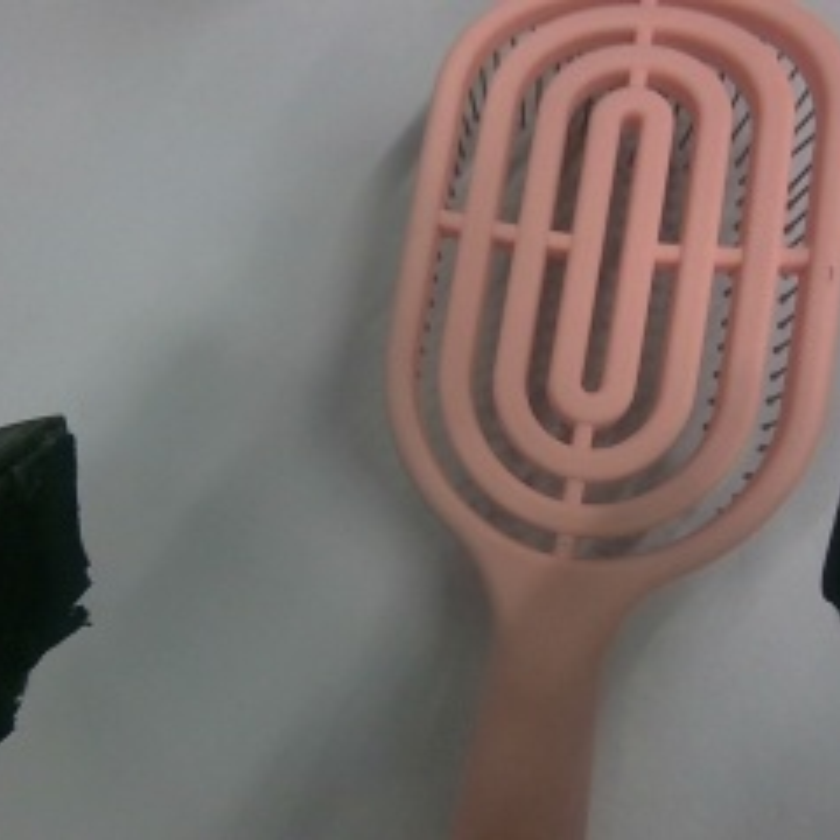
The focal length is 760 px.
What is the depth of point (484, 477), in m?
0.133
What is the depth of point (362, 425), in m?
0.170
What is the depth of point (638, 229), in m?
0.131
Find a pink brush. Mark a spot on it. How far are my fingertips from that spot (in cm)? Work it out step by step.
Where the fingertips would meet: at (446, 471), depth ≈ 11.4 cm
Pink brush: at (614, 323), depth ≈ 13.1 cm
Ahead = object depth - fingertip depth = 13.1 - 11.4 = 1.7 cm
Right of the fingertips ≈ 3.0 cm
Down from the fingertips ≈ -2.4 cm
Distance = √(ahead² + right² + down²) = √(1.7² + 3.0² + (-2.4)²) = 4.2 cm
